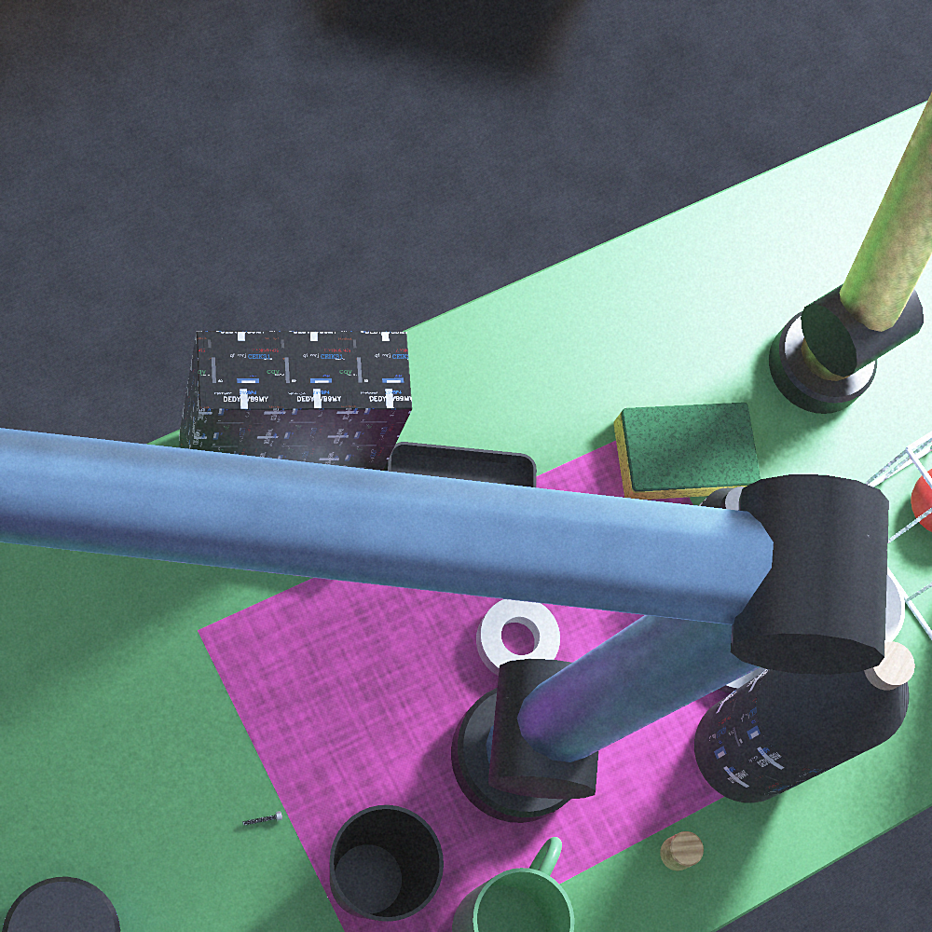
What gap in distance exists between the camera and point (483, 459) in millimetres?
1659

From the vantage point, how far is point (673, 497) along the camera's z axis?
1.685 metres

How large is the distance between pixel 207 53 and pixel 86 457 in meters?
1.783

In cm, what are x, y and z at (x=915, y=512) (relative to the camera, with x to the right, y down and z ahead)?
(38.4, 3.9, 170.3)

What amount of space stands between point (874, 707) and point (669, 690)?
0.217 meters

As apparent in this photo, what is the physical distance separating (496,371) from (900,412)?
36.5 cm

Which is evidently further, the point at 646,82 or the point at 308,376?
the point at 646,82

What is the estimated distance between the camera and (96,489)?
1052 mm

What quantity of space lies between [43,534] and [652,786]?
697 mm

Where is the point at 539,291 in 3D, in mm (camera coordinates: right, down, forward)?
(63, -152, 1728)

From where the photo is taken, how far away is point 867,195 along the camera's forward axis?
71.79 inches

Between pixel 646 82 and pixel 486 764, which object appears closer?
pixel 486 764

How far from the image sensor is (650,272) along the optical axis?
1.755m

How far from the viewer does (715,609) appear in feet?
3.458

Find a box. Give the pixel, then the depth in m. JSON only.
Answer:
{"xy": [298, 395], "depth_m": 1.417}

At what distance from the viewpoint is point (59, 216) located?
8.615ft

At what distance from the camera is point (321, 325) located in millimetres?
2647

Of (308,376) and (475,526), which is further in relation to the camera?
(308,376)
